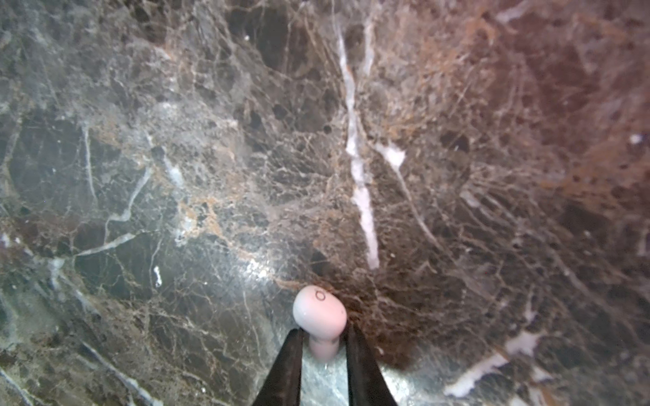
What's the as-the-crow-flies distance from the white earbud near column 319, row 313 to pixel column 310, row 149? In cm, please. Reply in plain English.
About 6.1 centimetres.
Of the two, pixel column 441, row 26 and pixel column 157, row 370, which one is farther back? Reply in plain English.
That's pixel column 157, row 370.
I need to know: is the white earbud near column 319, row 313 over 20 centimetres from the camera?
no
Would pixel column 185, row 282 be more than 5 centimetres from the camera in this shot?
yes
